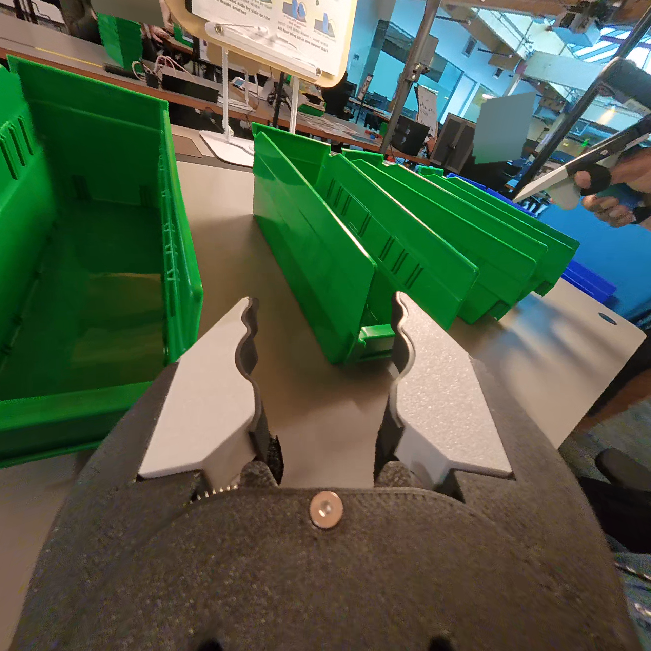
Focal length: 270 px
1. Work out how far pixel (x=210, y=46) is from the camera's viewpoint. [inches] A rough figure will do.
Roughly 52 in.
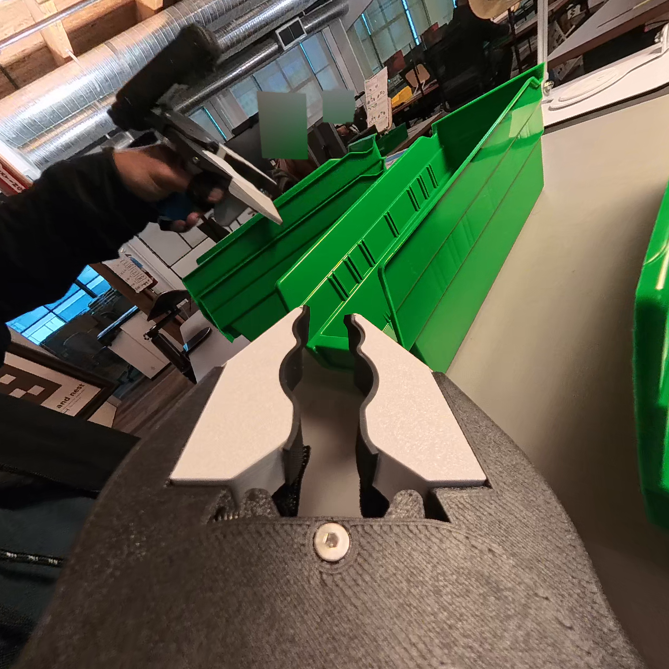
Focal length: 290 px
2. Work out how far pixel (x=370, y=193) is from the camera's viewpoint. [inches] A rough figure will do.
Roughly 11 in.
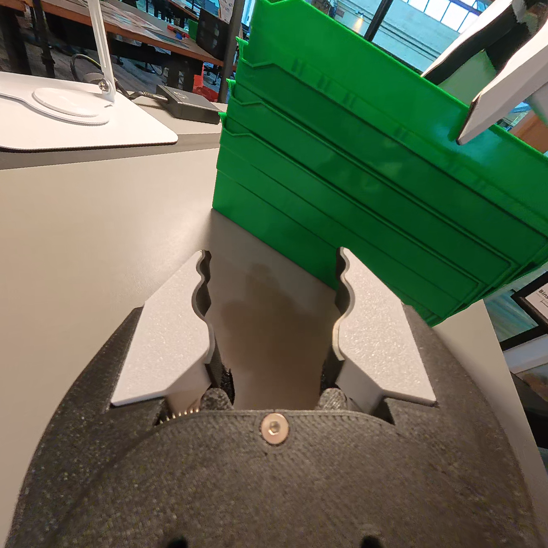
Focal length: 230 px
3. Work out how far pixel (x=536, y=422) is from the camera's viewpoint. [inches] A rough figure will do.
Roughly 15 in.
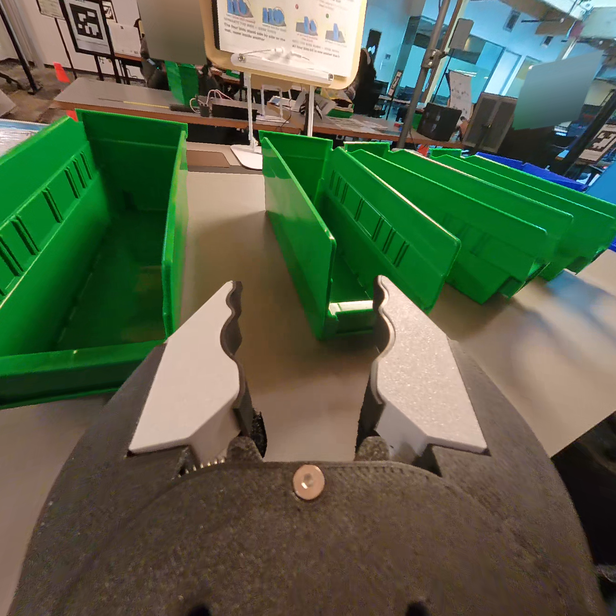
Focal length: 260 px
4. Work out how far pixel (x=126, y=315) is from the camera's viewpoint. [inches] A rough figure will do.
Roughly 8 in.
